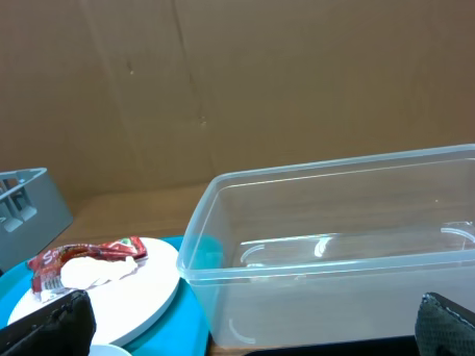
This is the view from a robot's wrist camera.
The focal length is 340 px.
side offset the white plate located at x=132, y=300 ... left by 135 millimetres
the white plate located at x=132, y=300 distance along gripper axis ... 213 millimetres
